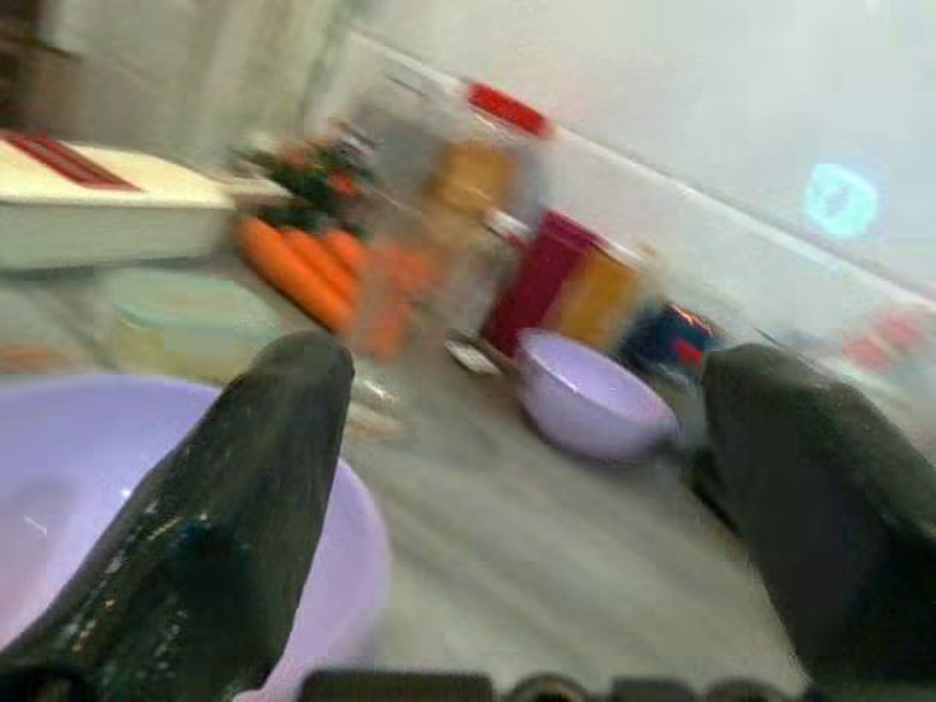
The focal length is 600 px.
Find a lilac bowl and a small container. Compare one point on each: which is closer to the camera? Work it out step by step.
Lilac bowl: pixel (593, 408), depth ≈ 43.7 cm
Small container: pixel (167, 322), depth ≈ 30.4 cm
Comparison: 30.4 < 43.7
Closer to the camera: small container
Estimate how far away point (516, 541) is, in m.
0.343
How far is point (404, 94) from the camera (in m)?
0.725
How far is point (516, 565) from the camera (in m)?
0.324
